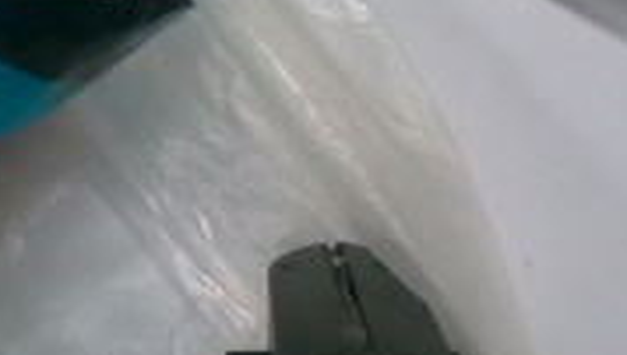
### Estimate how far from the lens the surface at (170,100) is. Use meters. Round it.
Estimated at 0.12 m.

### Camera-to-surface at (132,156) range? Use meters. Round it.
Depth: 0.12 m.

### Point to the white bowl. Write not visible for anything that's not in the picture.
not visible

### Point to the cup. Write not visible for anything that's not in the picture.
not visible

